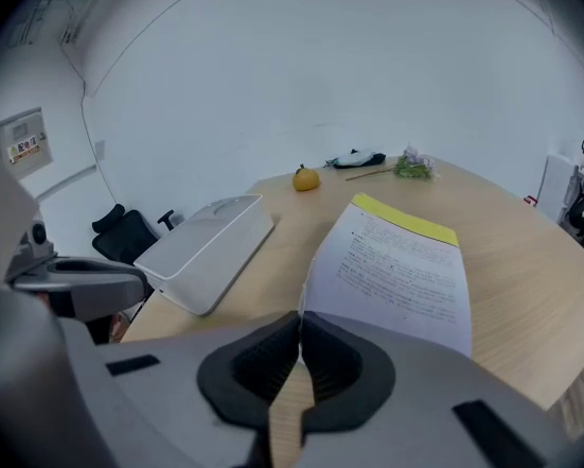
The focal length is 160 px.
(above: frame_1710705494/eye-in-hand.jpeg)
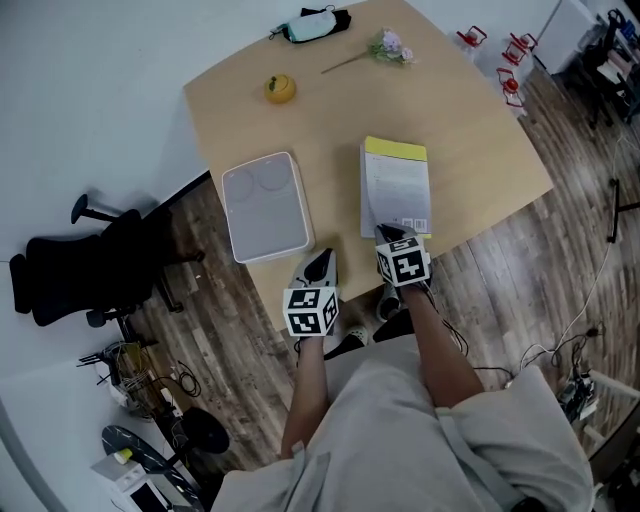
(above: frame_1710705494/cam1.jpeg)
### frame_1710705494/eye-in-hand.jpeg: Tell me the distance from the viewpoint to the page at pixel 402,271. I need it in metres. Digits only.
0.170

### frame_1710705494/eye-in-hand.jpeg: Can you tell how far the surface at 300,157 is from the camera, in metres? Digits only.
0.832

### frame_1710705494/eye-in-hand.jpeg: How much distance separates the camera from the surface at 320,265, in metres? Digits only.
0.218

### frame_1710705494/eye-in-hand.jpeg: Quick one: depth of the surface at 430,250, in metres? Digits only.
0.178

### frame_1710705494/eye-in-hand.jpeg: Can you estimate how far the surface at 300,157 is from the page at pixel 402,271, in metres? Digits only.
0.815

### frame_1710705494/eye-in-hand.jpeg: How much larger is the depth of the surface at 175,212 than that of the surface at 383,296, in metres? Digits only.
1.011

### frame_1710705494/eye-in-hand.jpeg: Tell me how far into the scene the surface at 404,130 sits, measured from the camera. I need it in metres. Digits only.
0.651

